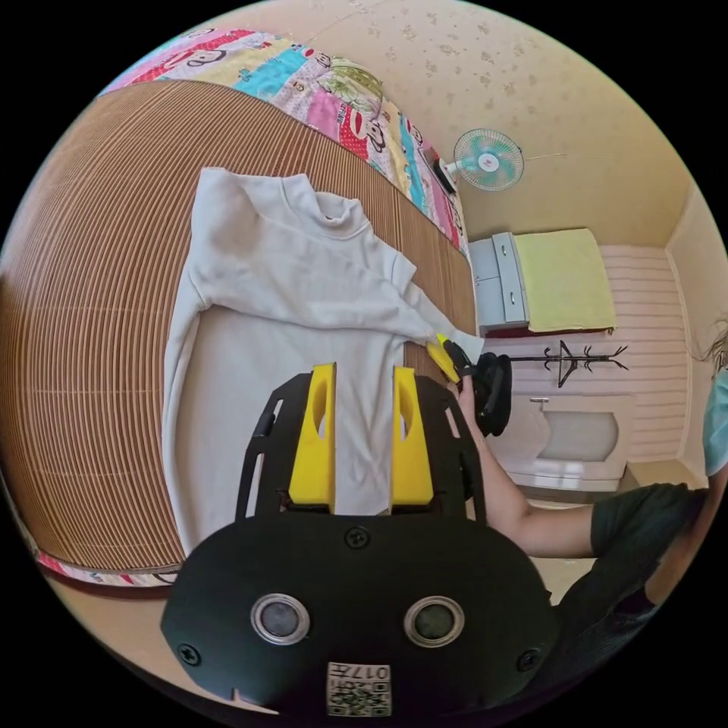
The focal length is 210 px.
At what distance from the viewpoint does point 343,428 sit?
33.5cm

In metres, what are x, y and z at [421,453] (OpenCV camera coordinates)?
(0.020, 0.031, 0.074)

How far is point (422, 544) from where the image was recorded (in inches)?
1.70

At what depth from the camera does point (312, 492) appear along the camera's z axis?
0.202ft

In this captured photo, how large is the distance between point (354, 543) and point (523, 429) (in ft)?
7.583

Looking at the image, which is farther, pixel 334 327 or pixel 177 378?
pixel 334 327

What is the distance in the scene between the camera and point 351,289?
329 millimetres

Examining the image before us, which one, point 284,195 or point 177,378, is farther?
point 284,195

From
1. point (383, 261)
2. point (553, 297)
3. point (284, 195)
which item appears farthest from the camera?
point (553, 297)

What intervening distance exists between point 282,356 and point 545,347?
2.178 meters

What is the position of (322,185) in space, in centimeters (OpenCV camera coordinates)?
(-8.1, -33.9, 29.8)

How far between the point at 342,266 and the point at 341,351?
13.6cm

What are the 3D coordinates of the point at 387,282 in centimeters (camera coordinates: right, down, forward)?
(3.8, -16.8, 38.4)

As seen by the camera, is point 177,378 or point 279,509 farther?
point 177,378

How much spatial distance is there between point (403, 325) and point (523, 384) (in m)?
1.952

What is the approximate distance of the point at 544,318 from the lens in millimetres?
1327

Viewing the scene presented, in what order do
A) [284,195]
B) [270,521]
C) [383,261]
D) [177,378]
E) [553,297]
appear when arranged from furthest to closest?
[553,297] > [383,261] > [284,195] > [177,378] > [270,521]

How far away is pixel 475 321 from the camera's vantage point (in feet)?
2.787

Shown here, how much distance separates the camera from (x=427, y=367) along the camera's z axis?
53.7 centimetres

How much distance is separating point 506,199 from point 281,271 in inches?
69.78

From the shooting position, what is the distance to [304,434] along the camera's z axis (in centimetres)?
8.0

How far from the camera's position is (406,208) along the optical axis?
0.501 metres

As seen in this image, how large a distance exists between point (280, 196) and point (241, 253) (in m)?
0.116
